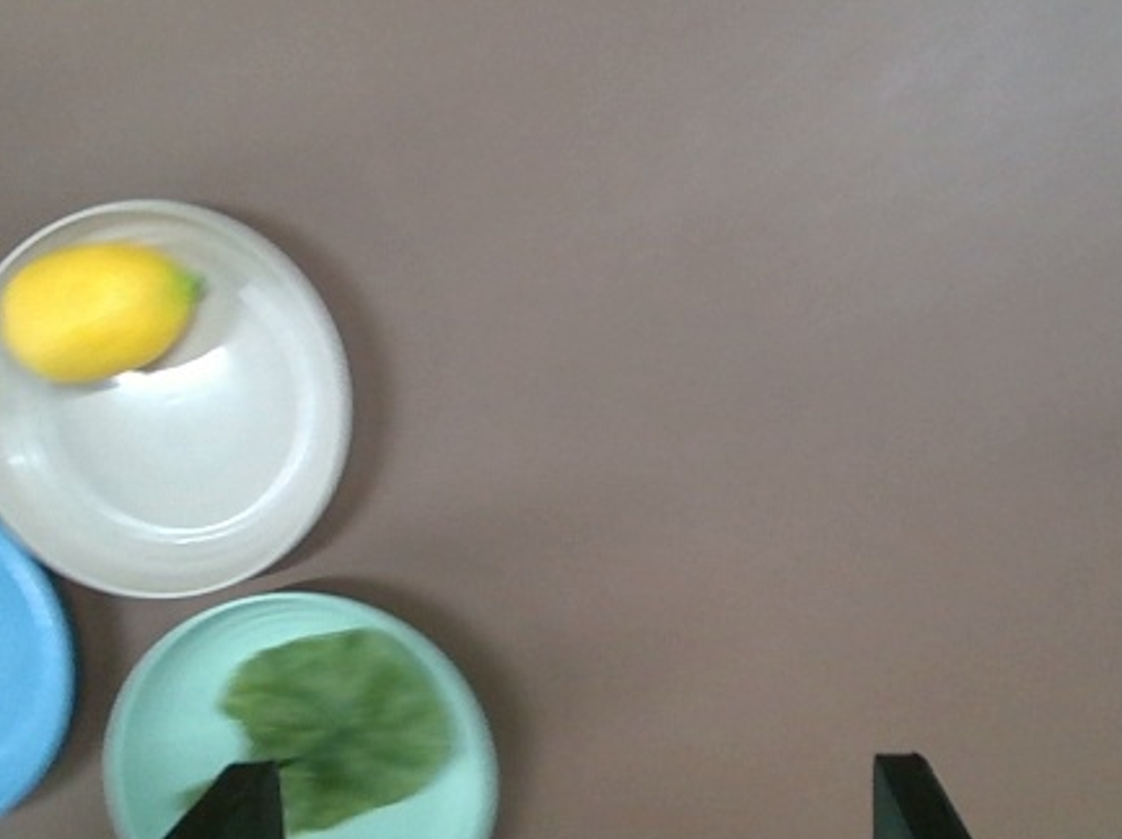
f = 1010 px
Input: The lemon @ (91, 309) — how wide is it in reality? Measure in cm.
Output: 6.0 cm
